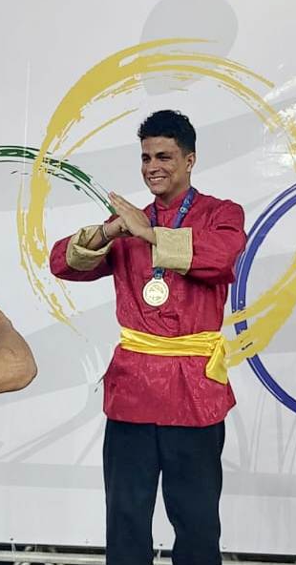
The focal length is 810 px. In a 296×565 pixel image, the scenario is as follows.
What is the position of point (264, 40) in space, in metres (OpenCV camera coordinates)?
(0.46, -0.95, 3.26)

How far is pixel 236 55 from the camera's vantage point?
3.26 metres

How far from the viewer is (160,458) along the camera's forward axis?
7.01 ft

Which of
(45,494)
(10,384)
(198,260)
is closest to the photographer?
(10,384)

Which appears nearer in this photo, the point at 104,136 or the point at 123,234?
the point at 123,234

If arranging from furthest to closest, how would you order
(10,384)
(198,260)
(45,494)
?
(45,494) > (198,260) > (10,384)

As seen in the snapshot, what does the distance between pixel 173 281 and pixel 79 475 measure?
136cm

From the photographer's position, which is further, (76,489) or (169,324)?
(76,489)

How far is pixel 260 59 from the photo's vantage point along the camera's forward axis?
10.7ft

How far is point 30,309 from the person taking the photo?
127 inches

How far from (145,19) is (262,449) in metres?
1.76

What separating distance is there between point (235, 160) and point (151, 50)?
55 centimetres

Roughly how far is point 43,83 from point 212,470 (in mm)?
1792

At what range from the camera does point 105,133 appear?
325cm

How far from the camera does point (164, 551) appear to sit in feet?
10.7

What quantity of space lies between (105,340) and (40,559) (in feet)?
3.06

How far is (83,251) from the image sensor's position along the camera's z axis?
2070 mm

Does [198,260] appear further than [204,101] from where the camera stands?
No

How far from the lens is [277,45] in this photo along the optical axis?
326 centimetres

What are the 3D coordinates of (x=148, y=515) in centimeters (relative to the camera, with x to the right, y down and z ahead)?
(0, 62, 212)

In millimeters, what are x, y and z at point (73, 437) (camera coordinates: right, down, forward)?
(-301, 625, 3209)

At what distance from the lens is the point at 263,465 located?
3.19 metres

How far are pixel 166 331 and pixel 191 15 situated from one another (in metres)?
1.63
